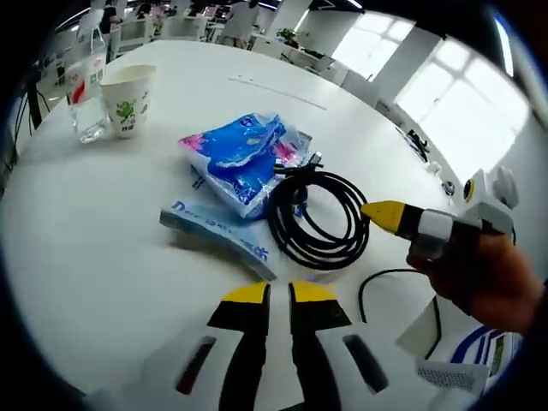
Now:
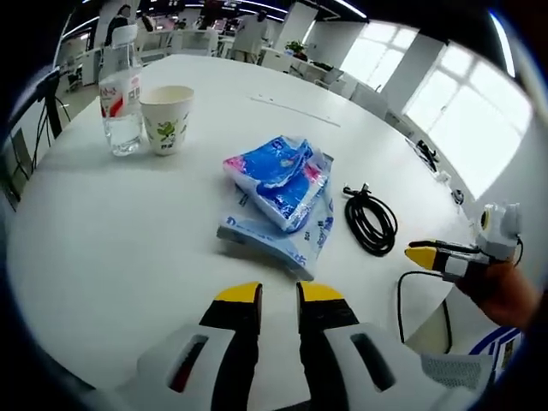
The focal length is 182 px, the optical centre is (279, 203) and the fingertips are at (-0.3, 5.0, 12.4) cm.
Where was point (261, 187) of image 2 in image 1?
[213, 165]
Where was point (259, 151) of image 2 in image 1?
[224, 128]
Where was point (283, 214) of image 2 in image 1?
[243, 199]
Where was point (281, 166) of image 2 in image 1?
[247, 144]
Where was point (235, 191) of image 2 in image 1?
[191, 173]
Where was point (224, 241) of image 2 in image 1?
[172, 229]
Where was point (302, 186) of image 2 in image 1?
[270, 167]
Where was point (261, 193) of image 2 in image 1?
[214, 174]
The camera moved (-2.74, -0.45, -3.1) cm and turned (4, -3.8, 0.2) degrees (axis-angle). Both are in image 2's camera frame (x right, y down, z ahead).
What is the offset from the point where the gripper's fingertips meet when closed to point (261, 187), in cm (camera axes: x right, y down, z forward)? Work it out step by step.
Same point in image 1: (213, 165)
Lens distortion: too large to triangulate
Estimated depth: about 18.2 cm
Right of the camera = (x - centre x) * depth / focal length = (261 - 279) * 18.2 / 182 = -1.8 cm
Down from the camera = (y - centre y) * depth / focal length = (187 - 203) * 18.2 / 182 = -1.6 cm
From the fingertips = (right, down, depth) - fingertips = (-1.8, -1.6, 18.2) - (-0.3, 5.0, 12.4) = (-1.5, -6.6, 5.8) cm
If I closed now, would that point be between the fingertips? no
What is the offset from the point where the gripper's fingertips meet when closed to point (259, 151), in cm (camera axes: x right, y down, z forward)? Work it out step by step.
Same point in image 1: (224, 128)
Lens distortion: too large to triangulate
Estimated depth: about 23.8 cm
Right of the camera: about -2.8 cm
Down from the camera: about -7.2 cm
From the fingertips = (right, down, depth) - fingertips = (-2.8, -7.2, 23.8) - (-0.3, 5.0, 12.4) = (-2.5, -12.2, 11.4) cm
If I closed now, would that point be between the fingertips? no
